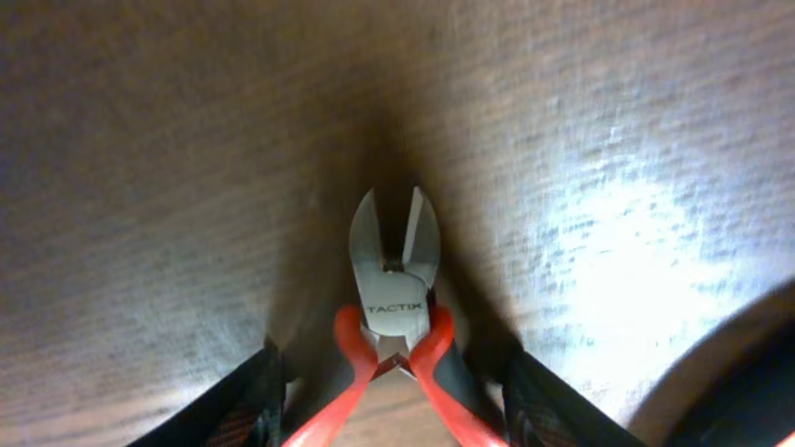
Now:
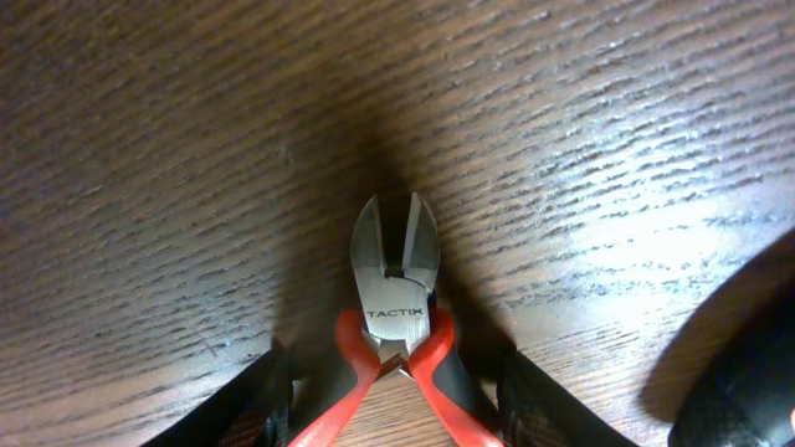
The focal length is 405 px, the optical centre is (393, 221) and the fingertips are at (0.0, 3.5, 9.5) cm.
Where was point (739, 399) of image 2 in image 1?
[716, 445]
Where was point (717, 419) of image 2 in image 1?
out of view
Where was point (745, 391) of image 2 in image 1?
[719, 441]
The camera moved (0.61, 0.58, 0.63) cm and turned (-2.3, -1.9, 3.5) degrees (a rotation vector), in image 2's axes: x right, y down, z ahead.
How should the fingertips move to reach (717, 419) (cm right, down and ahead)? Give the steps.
Same point in image 1: out of view, so can't triangulate
Depth by eye ~ 9.1 cm
Right of the camera = (x - centre x) * depth / focal length = (717 - 393) * 9.1 / 405 = 7.3 cm
Down from the camera = (y - centre y) * depth / focal length = (419 - 221) * 9.1 / 405 = 4.4 cm
From the fingertips = (right, down, depth) - fingertips = (7.3, 4.4, 9.1) - (0.0, 3.5, 9.5) = (7.3, 0.9, -0.4) cm
Would closing now pinch that exact spot? no
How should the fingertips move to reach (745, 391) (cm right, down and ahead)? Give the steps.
Same point in image 1: (719, 441)
Lens distortion: small
Corrected for the turn = (719, 441) rotated by (2.3, 1.9, -3.5) degrees = (747, 406)
Shift in y = 406 - 391 = 15 px
Pixels from centre = 406 - 221 = 185 px
Depth = (focal length * move down - pixels from centre * move ahead) / shift = (405 * 0.58 - 185 * 0.63) / 15 = (234.9 - 116.55) / 15 = 118.35 / 15 = 7.9 cm
Right of the camera = (x - centre x) * depth / focal length = (745 - 393) * 7.9 / 405 = 6.9 cm
Down from the camera = (y - centre y) * depth / focal length = (391 - 221) * 7.9 / 405 = 3.3 cm
From the fingertips = (right, down, depth) - fingertips = (6.9, 3.3, 7.9) - (0.0, 3.5, 9.5) = (6.9, -0.2, -1.6) cm
Would closing now pinch that exact spot? no
